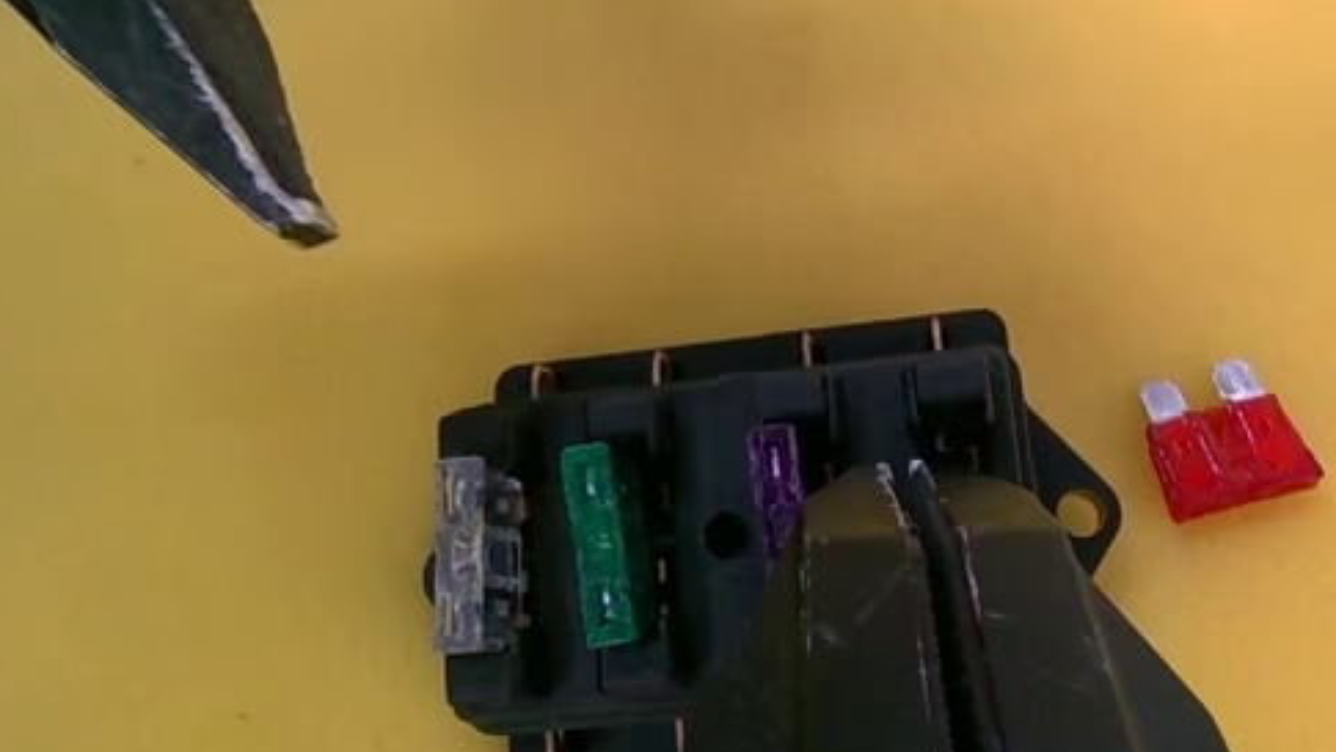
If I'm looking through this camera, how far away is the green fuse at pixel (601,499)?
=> 13 centimetres
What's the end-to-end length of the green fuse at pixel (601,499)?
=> 2 centimetres
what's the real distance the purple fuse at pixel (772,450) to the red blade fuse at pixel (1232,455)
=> 6 centimetres
